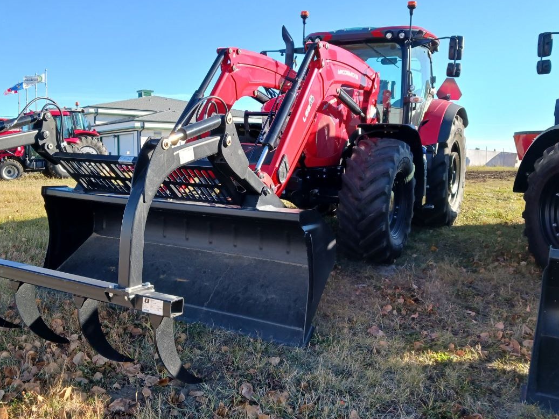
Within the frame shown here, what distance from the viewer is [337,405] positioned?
2.68 metres

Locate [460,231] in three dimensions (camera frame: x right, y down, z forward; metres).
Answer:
(2.32, 0.28, 6.48)

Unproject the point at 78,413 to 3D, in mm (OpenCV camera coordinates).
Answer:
(-1015, 1031, 2537)

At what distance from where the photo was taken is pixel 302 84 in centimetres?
404

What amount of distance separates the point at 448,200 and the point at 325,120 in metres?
2.72

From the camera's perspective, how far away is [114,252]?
4.30 m

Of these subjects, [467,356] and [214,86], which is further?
[214,86]

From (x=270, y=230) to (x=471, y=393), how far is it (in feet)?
5.46

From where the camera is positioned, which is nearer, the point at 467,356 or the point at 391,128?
the point at 467,356

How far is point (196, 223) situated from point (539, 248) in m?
2.95

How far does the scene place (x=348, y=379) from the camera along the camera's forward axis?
9.61 ft

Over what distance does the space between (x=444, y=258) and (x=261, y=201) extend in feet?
8.83

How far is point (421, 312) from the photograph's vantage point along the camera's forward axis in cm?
406

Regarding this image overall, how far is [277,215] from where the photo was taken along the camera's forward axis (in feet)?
10.7

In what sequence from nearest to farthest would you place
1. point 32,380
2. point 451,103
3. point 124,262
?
point 124,262
point 32,380
point 451,103

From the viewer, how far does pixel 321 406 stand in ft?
8.81

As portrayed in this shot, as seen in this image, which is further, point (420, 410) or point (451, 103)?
point (451, 103)

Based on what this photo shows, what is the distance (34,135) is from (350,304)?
273cm

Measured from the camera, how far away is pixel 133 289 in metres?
2.29

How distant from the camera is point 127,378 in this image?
2.92m

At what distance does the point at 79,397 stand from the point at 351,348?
1.67 metres

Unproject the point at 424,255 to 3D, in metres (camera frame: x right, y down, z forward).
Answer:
(1.55, 0.49, 5.39)

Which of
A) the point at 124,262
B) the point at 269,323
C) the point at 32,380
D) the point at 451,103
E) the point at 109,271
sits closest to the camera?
the point at 124,262
